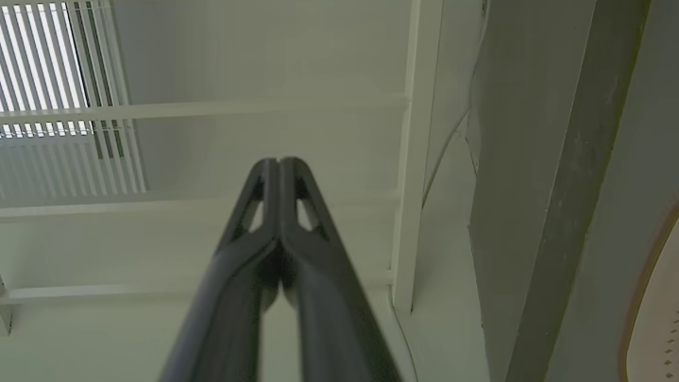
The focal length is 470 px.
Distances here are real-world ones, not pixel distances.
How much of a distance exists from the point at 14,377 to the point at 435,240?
91.6cm

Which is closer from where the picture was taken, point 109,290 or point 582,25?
point 582,25

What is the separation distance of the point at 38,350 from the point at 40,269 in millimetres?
160

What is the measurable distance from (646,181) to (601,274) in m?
0.166

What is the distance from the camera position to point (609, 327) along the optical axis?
722mm

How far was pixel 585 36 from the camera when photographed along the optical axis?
660 millimetres

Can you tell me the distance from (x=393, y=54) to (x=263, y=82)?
0.752 feet

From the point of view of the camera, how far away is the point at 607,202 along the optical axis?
685 millimetres

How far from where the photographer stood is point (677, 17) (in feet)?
1.743

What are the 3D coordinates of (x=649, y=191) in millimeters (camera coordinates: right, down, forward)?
(368, -3, 613)

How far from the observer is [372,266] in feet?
3.320

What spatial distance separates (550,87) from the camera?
0.695 m

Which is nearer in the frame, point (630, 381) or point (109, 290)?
point (630, 381)

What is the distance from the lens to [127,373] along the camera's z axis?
0.887 metres

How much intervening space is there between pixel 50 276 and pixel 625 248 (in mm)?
1007

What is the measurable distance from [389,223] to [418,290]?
0.571 ft

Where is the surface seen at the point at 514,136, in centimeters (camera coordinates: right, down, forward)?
(26.1, -8.5, 74.0)

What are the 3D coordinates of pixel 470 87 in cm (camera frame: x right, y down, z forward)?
(23.1, -18.6, 85.2)

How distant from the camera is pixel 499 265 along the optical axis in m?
0.867

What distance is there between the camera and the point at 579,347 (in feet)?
2.610

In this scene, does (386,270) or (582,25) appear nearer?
(582,25)
